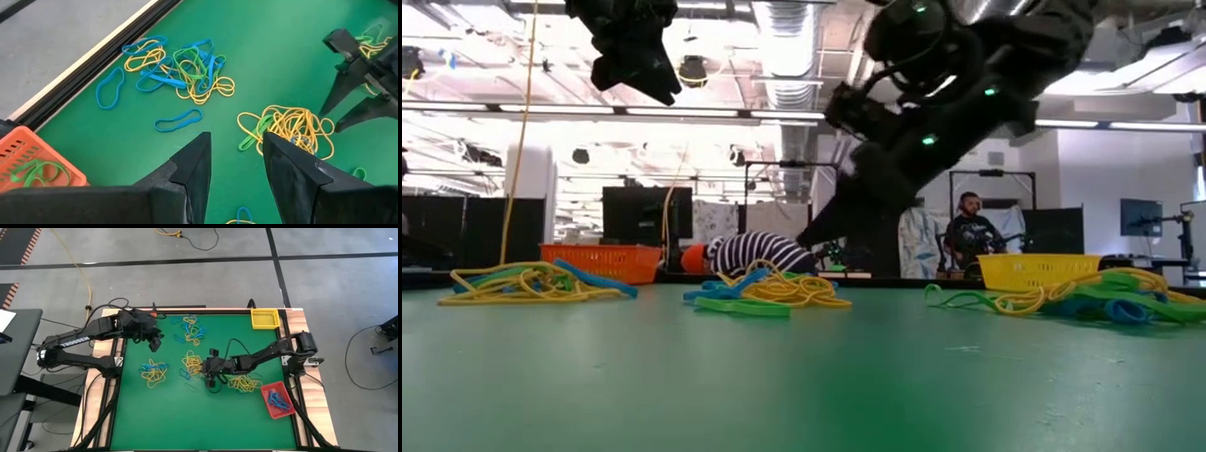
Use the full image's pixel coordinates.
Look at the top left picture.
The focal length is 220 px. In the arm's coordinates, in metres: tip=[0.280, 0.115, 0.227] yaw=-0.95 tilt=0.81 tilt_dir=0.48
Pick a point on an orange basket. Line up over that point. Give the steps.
Orange basket: pixel (37, 167)
Where the gripper would land: (203, 186)
Error right in the picture ≈ -0.221 m
Error up in the picture ≈ 0.021 m
Picture right, in the arm's axes = (cos(yaw), sin(yaw)) = (cos(-0.95), sin(-0.95)) = (0.582, -0.813)
Picture up, in the arm's axes = (-sin(yaw), cos(yaw)) = (0.813, 0.582)
Move = error right × picture right + error up × picture up = -0.221 × (0.582, -0.813) + 0.021 × (0.813, 0.582) = (-0.112, 0.192) m
Target = tip + move = (0.280, 0.115) + (-0.112, 0.192) = (0.168, 0.307) m
Distance to move = √((-0.112)² + 0.192²) = 0.222 m
Lined up before moving (within 0.02 m)? 0.222 ≥ 0.02, so no
